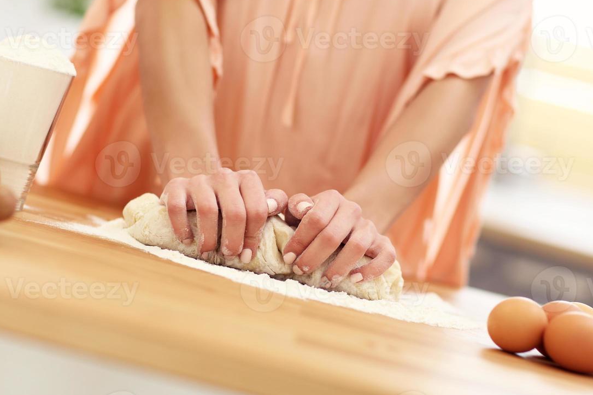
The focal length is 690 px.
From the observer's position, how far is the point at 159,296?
1.32ft

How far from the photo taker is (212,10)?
104 cm

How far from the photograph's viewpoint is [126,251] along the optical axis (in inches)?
23.2

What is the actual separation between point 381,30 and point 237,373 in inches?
37.4

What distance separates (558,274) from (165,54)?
1908 millimetres

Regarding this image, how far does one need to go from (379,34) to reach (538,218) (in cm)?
186

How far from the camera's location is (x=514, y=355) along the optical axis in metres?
0.58

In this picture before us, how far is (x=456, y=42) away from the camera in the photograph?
1044 mm

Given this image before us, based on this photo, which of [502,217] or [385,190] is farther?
[502,217]

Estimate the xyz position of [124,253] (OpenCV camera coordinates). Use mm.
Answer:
(-139, 46, 565)

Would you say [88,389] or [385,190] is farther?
[385,190]

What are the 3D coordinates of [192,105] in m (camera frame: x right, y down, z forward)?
(-0.15, -0.13, 0.97)

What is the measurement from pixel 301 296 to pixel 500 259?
6.78ft

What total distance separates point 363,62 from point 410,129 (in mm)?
229

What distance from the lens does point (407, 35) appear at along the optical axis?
1.18 metres

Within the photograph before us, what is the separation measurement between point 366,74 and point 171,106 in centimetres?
39

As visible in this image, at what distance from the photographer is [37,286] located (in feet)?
1.13

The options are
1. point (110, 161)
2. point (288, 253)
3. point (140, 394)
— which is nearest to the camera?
point (140, 394)

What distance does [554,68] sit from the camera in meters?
3.53

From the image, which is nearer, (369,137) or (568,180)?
(369,137)

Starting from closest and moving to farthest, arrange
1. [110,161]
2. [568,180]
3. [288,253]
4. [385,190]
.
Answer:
[288,253], [385,190], [110,161], [568,180]

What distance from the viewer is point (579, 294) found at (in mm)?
2527

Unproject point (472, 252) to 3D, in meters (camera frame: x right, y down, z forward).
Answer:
(0.34, 0.11, 1.33)
